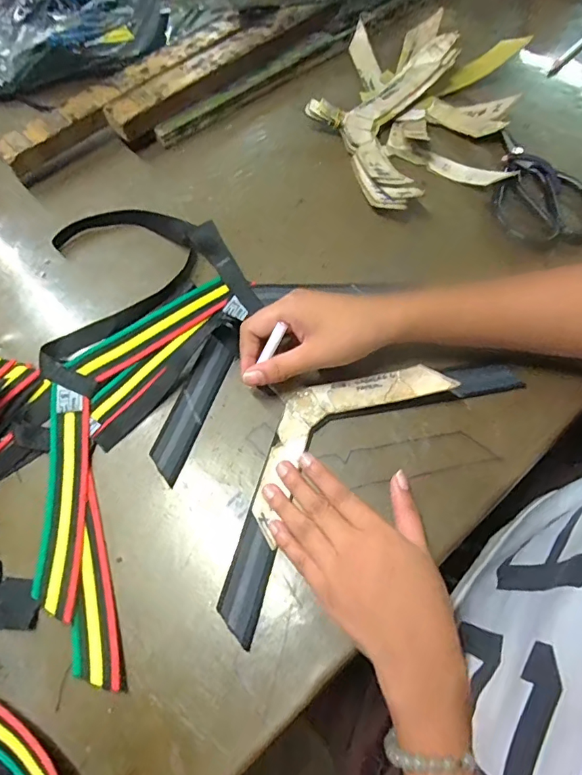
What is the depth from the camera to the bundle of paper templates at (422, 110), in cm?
51.1
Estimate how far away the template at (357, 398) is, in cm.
36.7
